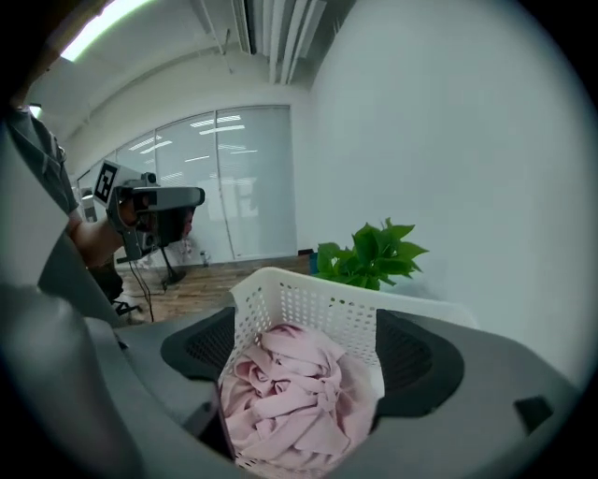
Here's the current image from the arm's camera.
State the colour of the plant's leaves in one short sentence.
The plant's leaves are green.
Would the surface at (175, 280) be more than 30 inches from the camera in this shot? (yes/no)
yes
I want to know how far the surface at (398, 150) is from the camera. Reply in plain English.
The camera sees the surface at (398, 150) at a depth of 19.8 inches.
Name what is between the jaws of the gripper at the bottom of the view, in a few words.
Bundled pink fabric in a basket
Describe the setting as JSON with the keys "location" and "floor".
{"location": "indoor room with white walls and glass panels", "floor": "wood-look"}
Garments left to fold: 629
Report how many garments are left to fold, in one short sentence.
There are 629 garments left to fold.
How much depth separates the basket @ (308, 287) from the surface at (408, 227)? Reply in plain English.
In this image, the surface at (408, 227) is behind the basket @ (308, 287) by roughly 1.9 inches.
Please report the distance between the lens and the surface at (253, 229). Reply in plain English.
The range from the camera to the surface at (253, 229) is 85.4 inches.
